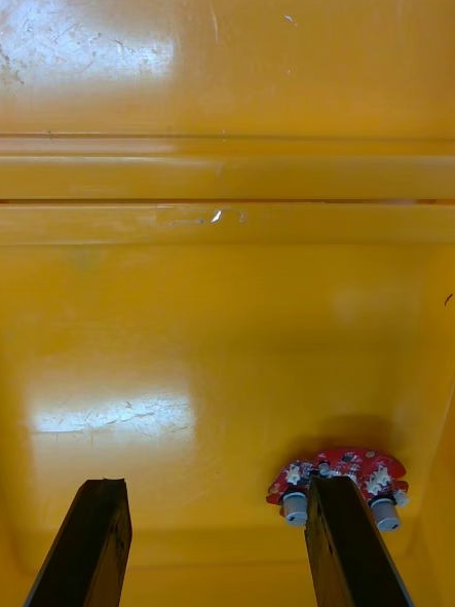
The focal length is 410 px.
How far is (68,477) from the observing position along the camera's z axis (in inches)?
10.62

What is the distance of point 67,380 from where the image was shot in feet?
0.79

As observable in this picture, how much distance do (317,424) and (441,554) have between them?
5.15 inches

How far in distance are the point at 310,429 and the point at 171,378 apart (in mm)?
98

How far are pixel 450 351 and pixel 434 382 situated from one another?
23 mm

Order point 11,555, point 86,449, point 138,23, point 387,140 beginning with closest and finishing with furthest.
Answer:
point 138,23 < point 387,140 < point 86,449 < point 11,555

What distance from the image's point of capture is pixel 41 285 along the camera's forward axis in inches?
8.50

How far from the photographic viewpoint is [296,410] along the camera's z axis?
0.26 m

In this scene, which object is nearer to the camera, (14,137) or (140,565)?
(14,137)

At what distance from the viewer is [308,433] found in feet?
0.87

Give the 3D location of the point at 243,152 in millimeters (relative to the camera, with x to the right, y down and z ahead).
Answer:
(8, -73, 193)

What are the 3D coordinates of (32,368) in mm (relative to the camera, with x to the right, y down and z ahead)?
(-115, 38, 236)

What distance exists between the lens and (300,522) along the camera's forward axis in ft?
0.87

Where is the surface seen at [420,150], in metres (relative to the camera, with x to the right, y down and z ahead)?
(0.093, -0.074, 0.195)

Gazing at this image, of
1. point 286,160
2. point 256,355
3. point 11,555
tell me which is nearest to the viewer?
point 286,160

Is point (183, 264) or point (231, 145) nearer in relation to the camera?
point (231, 145)

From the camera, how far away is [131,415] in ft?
0.83

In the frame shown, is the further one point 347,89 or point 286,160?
point 347,89

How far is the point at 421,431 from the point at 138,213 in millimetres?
238

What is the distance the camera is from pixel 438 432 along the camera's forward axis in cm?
27.2

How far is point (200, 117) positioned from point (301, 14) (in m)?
0.06

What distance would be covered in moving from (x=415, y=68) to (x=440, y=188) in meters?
0.08

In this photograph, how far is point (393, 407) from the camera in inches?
10.27
